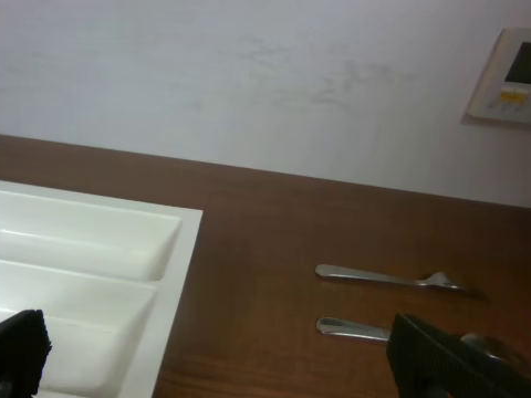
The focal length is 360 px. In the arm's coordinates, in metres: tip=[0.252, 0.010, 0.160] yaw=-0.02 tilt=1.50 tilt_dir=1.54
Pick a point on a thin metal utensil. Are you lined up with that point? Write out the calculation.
Thin metal utensil: pixel (437, 281)
Going straight down, the gripper lands: below the image
Error right in the image ≈ 0.266 m
Error up in the image ≈ 0.240 m
Image right, in the arm's axes = (cos(yaw), sin(yaw)) = (cos(-0.02), sin(-0.02)) = (1.000, -0.020)
Image up, in the arm's axes = (-sin(yaw), cos(yaw)) = (0.020, 1.000)
Move = error right * image right + error up * image up = 0.266 * (1.000, -0.020) + 0.240 * (0.020, 1.000) = (0.271, 0.235) m
Target = tip + move = (0.252, 0.010) + (0.271, 0.235) = (0.523, 0.245) m
Length of the move = sqrt(0.271^2 + 0.235^2) = 0.359 m
Lined up (within 0.02 m)? 0.359 >= 0.02, so no
